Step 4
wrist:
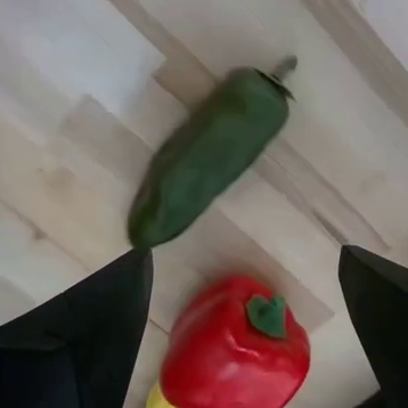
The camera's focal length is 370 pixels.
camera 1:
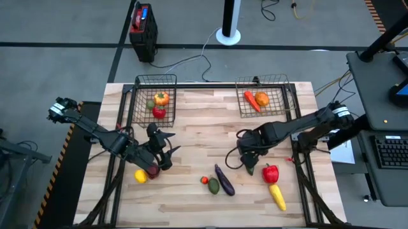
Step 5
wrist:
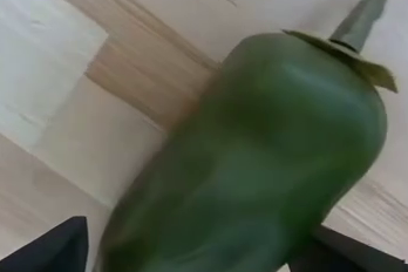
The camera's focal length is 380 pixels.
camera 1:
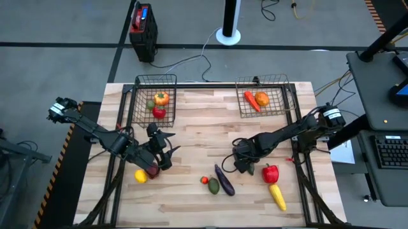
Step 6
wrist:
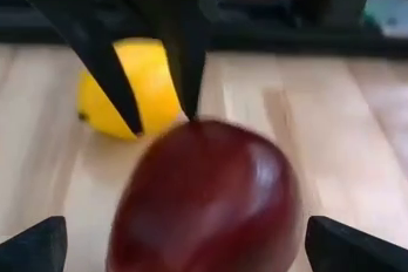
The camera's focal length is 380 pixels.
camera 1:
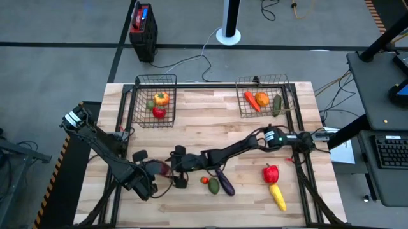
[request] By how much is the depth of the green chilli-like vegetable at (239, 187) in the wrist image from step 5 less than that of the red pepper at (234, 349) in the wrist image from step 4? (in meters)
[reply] 0.105 m.
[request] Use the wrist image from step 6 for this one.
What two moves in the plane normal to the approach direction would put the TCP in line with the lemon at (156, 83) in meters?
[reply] 0.013 m to the left, 0.028 m up.
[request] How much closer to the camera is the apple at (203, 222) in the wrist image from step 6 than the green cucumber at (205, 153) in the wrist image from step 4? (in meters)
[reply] 0.076 m.
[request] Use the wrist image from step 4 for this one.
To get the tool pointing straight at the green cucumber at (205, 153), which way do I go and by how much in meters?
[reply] 0.019 m to the left, 0.012 m up.
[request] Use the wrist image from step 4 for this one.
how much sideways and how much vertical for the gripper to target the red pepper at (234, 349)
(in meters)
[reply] 0.004 m to the left, 0.080 m down.
